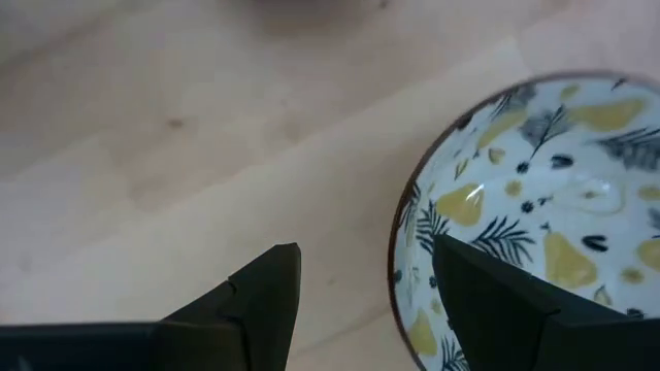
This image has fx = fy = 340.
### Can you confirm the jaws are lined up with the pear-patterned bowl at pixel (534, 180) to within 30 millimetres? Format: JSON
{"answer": false}

